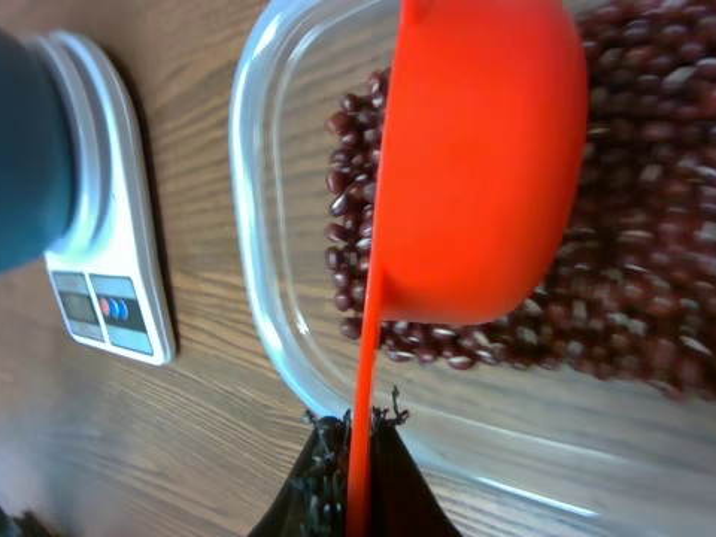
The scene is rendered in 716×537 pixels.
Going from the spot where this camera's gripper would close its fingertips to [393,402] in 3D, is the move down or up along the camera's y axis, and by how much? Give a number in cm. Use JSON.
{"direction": "down", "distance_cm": 2.4}

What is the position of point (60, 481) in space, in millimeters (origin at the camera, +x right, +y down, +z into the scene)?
(-337, 241, 552)

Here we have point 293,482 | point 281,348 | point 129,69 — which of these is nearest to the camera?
point 293,482

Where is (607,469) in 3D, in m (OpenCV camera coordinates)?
(0.083, 0.066, 0.157)

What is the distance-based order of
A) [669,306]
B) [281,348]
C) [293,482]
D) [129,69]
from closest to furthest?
[293,482] < [669,306] < [281,348] < [129,69]

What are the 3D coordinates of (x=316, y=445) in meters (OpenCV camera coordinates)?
(-0.007, 0.029, 0.079)

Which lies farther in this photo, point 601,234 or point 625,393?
point 625,393

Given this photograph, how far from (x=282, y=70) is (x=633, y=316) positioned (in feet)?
0.353

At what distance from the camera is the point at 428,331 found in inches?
5.53

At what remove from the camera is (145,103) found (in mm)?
300

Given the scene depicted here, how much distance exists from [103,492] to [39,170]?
1.124 ft

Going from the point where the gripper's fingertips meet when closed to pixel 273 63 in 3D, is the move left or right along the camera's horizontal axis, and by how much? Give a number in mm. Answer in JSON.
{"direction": "left", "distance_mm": 23}

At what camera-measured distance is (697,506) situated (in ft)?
0.466

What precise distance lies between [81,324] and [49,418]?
22.7 centimetres

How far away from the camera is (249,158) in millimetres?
134

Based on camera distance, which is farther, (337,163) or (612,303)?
(337,163)

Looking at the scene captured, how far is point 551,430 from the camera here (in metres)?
0.168

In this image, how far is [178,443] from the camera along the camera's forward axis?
0.348m

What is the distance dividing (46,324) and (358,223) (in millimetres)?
468

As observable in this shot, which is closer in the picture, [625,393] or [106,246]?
[625,393]

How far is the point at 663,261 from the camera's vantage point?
0.112m

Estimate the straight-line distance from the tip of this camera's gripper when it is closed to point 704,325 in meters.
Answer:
0.079

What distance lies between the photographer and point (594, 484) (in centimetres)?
16.1

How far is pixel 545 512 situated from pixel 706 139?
136mm

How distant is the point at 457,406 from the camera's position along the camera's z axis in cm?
19.1

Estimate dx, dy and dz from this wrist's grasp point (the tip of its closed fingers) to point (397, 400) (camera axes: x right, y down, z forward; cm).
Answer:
(1.6, 2.3, 11.5)

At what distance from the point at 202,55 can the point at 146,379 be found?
0.769 feet
